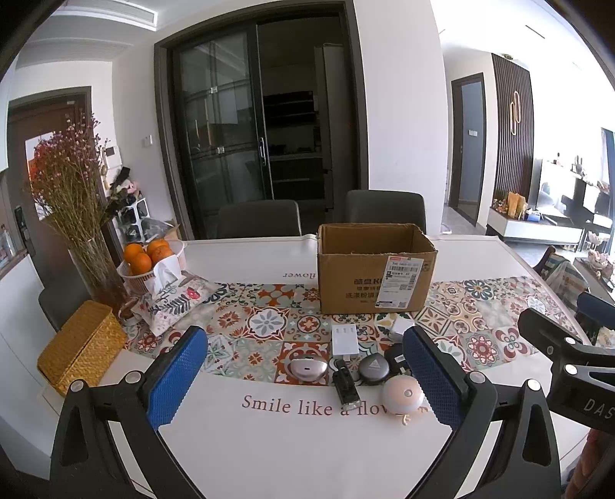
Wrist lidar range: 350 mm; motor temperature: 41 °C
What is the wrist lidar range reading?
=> The wrist lidar range reading is 350 mm.
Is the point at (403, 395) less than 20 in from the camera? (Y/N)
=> Y
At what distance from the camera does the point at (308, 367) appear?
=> 14.3 in
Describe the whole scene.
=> A pale table with a colourful tile-patterned band across it stands in a bright home, with dark chairs on its far side. A brown cardboard box, some small items, a basket of oranges and a tall vase of dried flowers are on or around it. Behind it are a dark-framed glass door and, to the right, another room with a doorway.
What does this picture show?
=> A robot gripper is in front of a pale dining table that holds a cardboard box, a basket of oranges and several small objects.
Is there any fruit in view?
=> Yes, some oranges.
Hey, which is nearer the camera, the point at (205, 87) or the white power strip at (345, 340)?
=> the white power strip at (345, 340)
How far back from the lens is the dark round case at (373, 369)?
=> 13.7 in
